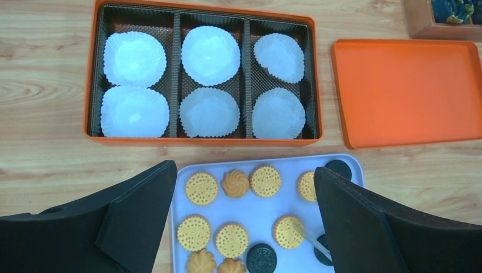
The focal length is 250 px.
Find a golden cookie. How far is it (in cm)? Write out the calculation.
Position in the image: (201, 184)
Opposite edges: (187, 181), (216, 195)
Size in pixels = sqrt((216 - 187)^2 + (195 - 181)^2) = 32 px
Physical size: about 4.7 cm
Depth = focal length * physical size / size in pixels = 250 * 4.7 / 32 = 36.7 cm
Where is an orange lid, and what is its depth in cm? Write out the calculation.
Position in the image: (408, 81)
Opposite edges: (405, 40), (412, 144)
Size in pixels = sqrt((412 - 405)^2 + (144 - 40)^2) = 104 px
Physical size: about 20.6 cm
Depth = focal length * physical size / size in pixels = 250 * 20.6 / 104 = 49.5 cm
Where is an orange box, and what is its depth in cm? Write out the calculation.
Position in the image: (165, 19)
Opposite edges: (87, 70), (317, 76)
Size in pixels = sqrt((317 - 87)^2 + (76 - 70)^2) = 230 px
Physical size: about 32.2 cm
Depth = focal length * physical size / size in pixels = 250 * 32.2 / 230 = 35.0 cm
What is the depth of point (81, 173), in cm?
34.0
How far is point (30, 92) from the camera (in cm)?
34.4
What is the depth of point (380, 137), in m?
0.436
